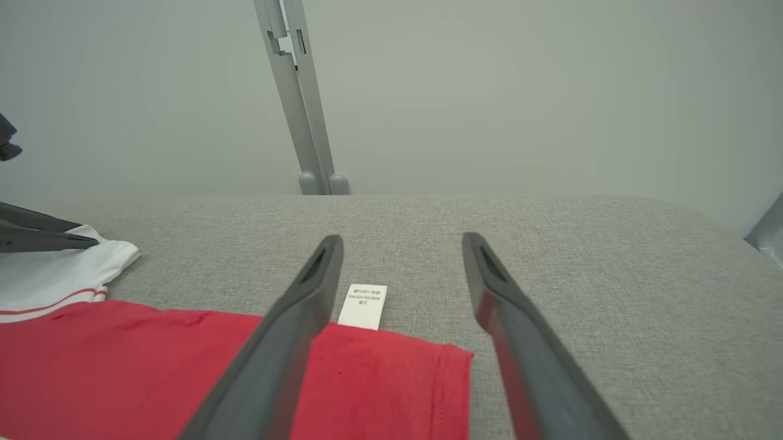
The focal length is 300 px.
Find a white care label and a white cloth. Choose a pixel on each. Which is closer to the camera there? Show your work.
White care label: pixel (363, 306), depth ≈ 20.1 cm
White cloth: pixel (55, 271), depth ≈ 24.2 cm
Compare the depths: 20.1 < 24.2
Answer: white care label
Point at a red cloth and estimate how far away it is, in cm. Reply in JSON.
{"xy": [112, 364], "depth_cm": 17.6}
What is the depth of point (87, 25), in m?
0.51
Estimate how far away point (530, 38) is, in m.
0.46
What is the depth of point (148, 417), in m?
0.15
